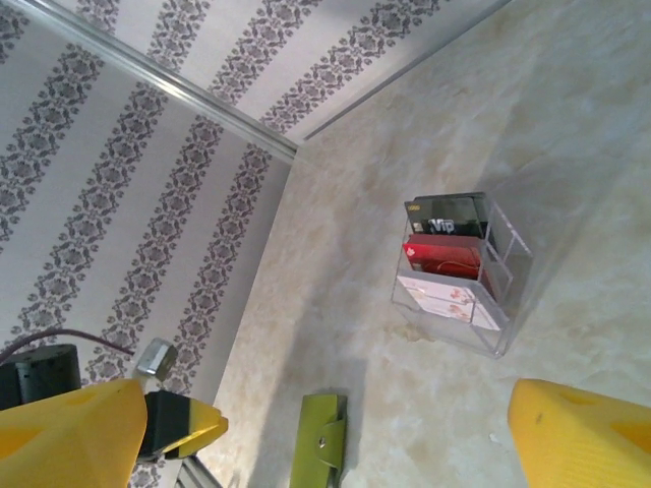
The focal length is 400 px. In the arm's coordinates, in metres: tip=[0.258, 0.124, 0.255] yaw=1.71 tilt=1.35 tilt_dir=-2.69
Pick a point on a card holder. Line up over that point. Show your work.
Card holder: at (310, 463)
Where the gripper would land: right of the picture
Error right in the picture ≈ -0.332 m
Error up in the picture ≈ 0.084 m
Picture right, in the arm's axes = (cos(yaw), sin(yaw)) = (cos(1.71), sin(1.71)) = (-0.139, 0.990)
Picture up, in the arm's axes = (-sin(yaw), cos(yaw)) = (-0.990, -0.139)
Move = error right × picture right + error up × picture up = -0.332 × (-0.139, 0.990) + 0.084 × (-0.990, -0.139) = (-0.037, -0.340) m
Goal = tip + move = (0.258, 0.124) + (-0.037, -0.340) = (0.221, -0.216) m
Distance to move = √((-0.037)² + (-0.340)²) = 0.342 m
Lined up before moving (within 0.02 m)? 0.342 ≥ 0.02, so no
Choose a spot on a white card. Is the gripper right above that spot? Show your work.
White card: at (448, 300)
Where the gripper would land: right of the picture
Error right in the picture ≈ -0.096 m
Error up in the picture ≈ 0.165 m
Picture right, in the arm's axes = (cos(yaw), sin(yaw)) = (cos(1.71), sin(1.71)) = (-0.139, 0.990)
Picture up, in the arm's axes = (-sin(yaw), cos(yaw)) = (-0.990, -0.139)
Move = error right × picture right + error up × picture up = -0.096 × (-0.139, 0.990) + 0.165 × (-0.990, -0.139) = (-0.150, -0.118) m
Goal = tip + move = (0.258, 0.124) + (-0.150, -0.118) = (0.108, 0.006) m
Distance to move = √((-0.150)² + (-0.118)²) = 0.191 m
Lined up (within 0.02 m)? 0.191 ≥ 0.02, so no
